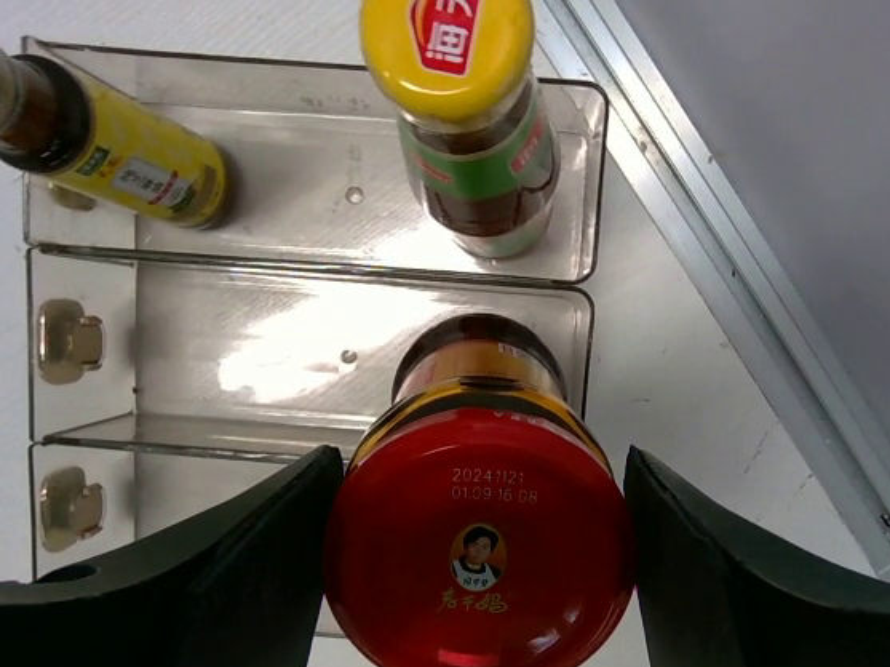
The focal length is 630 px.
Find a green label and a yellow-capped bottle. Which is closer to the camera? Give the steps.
Green label: pixel (520, 160), depth ≈ 16.2 cm
Yellow-capped bottle: pixel (449, 59), depth ≈ 11.3 cm
Comparison: 11.3 < 16.2
Closer: yellow-capped bottle
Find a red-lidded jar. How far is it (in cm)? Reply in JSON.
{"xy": [481, 559], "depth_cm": 12.1}
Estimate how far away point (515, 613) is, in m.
0.124
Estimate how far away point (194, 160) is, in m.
0.263
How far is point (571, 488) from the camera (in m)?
0.119
